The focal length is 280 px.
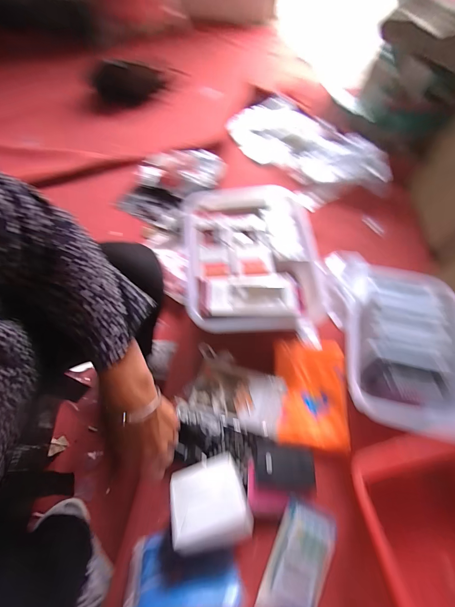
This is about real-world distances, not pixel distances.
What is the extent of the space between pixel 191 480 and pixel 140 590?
0.466ft

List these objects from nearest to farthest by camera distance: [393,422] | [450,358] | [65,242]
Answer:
[65,242]
[393,422]
[450,358]

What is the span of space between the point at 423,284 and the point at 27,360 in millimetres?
668

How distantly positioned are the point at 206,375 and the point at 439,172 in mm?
773

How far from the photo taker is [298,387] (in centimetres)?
53.8

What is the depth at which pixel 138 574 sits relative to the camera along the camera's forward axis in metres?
0.386

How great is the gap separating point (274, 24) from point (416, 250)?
7.226 feet

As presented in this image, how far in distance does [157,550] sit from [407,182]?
1018mm

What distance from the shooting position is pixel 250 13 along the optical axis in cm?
171.1

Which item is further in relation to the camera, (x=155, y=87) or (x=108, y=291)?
(x=155, y=87)

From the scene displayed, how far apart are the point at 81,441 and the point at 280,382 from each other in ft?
1.635

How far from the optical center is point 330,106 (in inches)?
37.69

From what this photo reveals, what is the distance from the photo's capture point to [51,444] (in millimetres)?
625

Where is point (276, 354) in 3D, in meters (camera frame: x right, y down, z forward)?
(0.100, 0.104, 0.575)

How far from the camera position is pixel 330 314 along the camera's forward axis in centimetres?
61.1

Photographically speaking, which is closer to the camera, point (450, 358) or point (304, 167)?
point (450, 358)

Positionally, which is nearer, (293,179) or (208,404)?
(208,404)

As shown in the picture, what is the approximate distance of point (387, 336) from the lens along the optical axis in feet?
1.682

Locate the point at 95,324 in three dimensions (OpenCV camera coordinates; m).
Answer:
(-0.140, 0.022, 0.296)

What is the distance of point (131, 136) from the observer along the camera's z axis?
145.7 cm

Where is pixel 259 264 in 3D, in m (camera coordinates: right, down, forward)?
(0.067, -0.081, 0.583)

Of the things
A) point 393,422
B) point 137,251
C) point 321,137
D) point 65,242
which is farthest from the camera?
point 321,137

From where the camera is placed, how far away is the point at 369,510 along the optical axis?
38.1 cm
